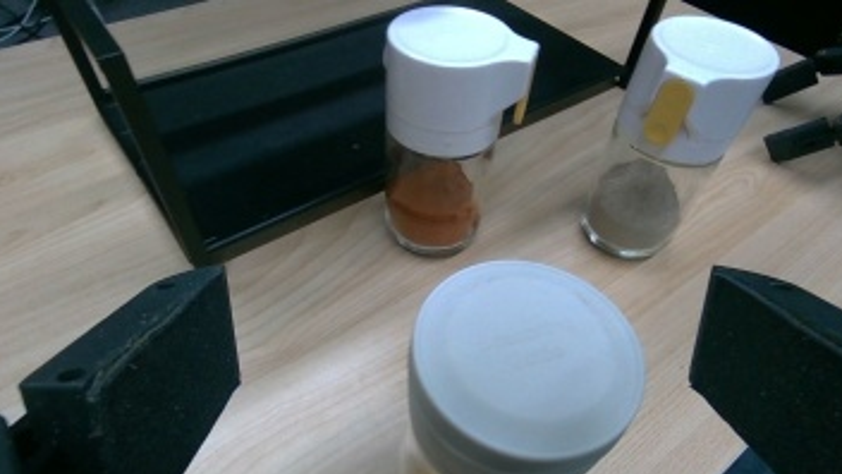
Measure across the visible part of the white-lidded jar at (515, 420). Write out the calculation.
True size: about 4.9 cm
Opposite edges: (410, 408), (621, 434)
Apparent size = sqrt((621 - 410)^2 + (434 - 408)^2) = 213 px
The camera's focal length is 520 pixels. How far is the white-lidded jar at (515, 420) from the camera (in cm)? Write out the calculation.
Distance = focal length * true size / apparent size = 520 * 4.9 / 213 = 12.0 cm
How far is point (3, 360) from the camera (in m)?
0.266
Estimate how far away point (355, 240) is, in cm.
33.0
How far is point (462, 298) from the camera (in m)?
0.133
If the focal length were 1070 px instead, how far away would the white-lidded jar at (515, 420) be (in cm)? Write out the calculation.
Distance = focal length * true size / apparent size = 1070 * 4.9 / 213 = 24.6 cm
